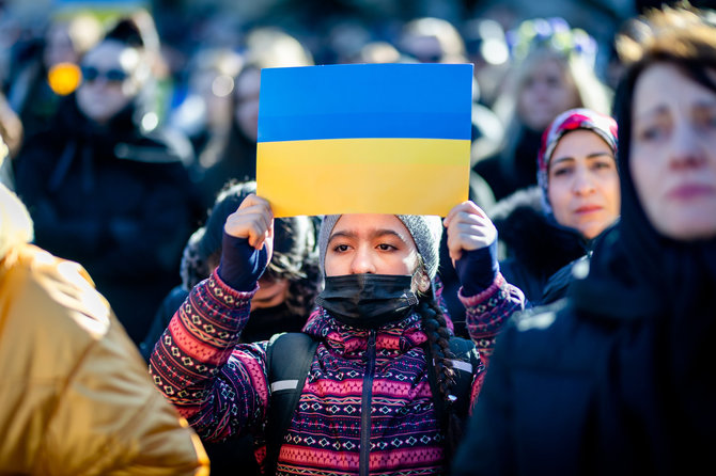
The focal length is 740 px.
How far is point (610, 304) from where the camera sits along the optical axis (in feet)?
5.45

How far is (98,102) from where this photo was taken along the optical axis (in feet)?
15.6

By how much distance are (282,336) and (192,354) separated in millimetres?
454

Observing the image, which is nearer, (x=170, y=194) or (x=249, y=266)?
(x=249, y=266)

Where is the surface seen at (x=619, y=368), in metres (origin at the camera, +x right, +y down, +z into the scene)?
(0.58, 0.29, 1.64)

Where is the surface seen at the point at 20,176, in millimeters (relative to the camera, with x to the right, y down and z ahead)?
(-2041, -372, 4484)

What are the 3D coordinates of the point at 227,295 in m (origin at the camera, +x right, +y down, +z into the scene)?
(-0.40, 0.18, 2.28)

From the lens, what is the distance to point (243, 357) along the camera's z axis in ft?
8.41

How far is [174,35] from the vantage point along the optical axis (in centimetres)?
1317

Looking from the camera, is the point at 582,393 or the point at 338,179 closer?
the point at 582,393

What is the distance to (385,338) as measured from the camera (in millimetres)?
2541

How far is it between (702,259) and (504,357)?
499 millimetres

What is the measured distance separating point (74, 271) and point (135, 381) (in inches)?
13.8

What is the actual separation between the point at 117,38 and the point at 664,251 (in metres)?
4.22

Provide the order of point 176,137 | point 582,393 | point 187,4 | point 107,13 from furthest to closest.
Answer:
1. point 187,4
2. point 107,13
3. point 176,137
4. point 582,393

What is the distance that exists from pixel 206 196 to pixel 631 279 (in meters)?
3.55

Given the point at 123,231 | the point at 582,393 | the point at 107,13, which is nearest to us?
the point at 582,393

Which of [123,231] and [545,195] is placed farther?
[123,231]

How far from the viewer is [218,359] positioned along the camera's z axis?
7.49 ft

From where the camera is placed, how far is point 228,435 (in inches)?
96.0

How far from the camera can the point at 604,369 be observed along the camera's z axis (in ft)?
5.39

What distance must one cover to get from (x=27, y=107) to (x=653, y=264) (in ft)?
20.0

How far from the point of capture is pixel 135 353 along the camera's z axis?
6.50 feet
